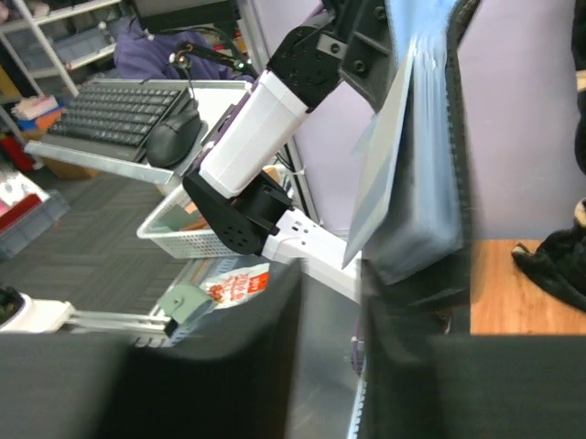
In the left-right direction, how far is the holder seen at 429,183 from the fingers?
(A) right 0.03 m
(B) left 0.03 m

(A) right 0.03 m

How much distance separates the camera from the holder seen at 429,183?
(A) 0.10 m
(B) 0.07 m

(A) 0.10 m

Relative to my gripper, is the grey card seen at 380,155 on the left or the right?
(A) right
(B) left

(A) right

